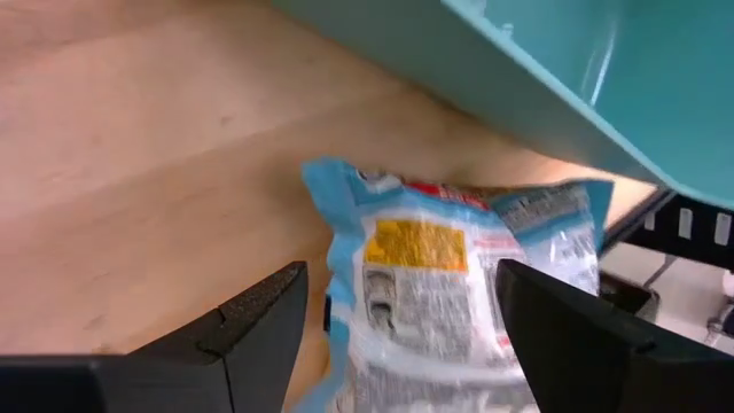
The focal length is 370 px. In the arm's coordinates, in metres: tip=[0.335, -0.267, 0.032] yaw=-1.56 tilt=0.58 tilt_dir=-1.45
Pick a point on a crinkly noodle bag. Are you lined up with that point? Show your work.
Crinkly noodle bag: at (460, 286)
Where the gripper would land: (386, 263)
Error right in the image ≈ 0.021 m
Error up in the image ≈ -0.009 m
Image right, in the arm's axes = (cos(yaw), sin(yaw)) = (cos(-1.56), sin(-1.56)) = (0.011, -1.000)
Image up, in the arm's axes = (-sin(yaw), cos(yaw)) = (1.000, 0.011)
Move = error right * image right + error up * image up = 0.021 * (0.011, -1.000) + (-0.009) * (1.000, 0.011) = (-0.009, -0.021) m
New position = tip + move = (0.335, -0.267) + (-0.009, -0.021) = (0.326, -0.288) m
Distance to move = sqrt((-0.009)^2 + (-0.021)^2) = 0.023 m
Lined up (within 0.02 m)? 0.023 >= 0.02, so no
